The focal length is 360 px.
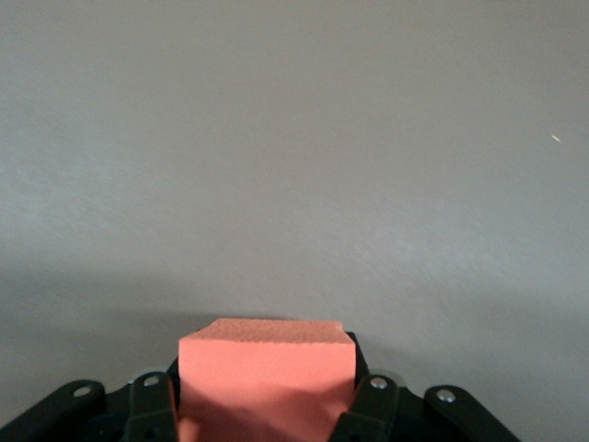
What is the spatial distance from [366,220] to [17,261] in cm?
20.3

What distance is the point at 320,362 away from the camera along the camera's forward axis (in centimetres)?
11.9

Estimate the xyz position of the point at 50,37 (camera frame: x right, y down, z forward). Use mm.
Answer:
(-151, -114, 216)

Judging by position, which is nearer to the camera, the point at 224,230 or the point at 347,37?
the point at 224,230

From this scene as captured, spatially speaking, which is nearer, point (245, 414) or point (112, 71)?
point (245, 414)

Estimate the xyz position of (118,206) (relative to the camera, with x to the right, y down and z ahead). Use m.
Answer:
(-0.105, -0.011, 0.207)

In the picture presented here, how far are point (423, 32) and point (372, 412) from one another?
0.819 ft

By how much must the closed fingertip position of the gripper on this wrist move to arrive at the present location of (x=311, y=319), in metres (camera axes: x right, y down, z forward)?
(0.019, -0.006, 0.047)

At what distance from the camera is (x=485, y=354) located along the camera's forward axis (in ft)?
0.727

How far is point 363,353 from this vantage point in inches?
8.37

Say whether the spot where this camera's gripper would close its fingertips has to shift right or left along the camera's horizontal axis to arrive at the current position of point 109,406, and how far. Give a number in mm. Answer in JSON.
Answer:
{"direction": "left", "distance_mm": 47}

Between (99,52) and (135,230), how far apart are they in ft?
0.375

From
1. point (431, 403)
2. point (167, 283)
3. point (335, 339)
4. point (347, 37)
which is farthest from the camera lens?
point (347, 37)

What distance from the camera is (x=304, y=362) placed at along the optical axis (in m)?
0.119

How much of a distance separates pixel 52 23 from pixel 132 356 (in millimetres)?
206

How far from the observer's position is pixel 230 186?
21.7 cm

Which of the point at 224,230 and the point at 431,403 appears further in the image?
the point at 224,230

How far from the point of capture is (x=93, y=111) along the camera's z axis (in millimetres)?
213

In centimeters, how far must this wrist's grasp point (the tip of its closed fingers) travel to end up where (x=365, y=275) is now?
8.2

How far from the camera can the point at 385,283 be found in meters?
0.220

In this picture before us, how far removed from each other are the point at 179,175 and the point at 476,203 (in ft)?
0.626

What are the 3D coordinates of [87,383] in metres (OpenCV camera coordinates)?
(-0.065, 0.049, 0.109)

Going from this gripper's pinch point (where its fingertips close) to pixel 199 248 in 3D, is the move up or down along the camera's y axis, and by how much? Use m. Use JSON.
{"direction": "up", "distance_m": 0.049}

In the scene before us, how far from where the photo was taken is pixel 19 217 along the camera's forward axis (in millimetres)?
200

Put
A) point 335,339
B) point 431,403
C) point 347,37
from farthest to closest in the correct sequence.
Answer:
point 347,37
point 335,339
point 431,403

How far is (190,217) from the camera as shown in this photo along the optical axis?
0.211 m
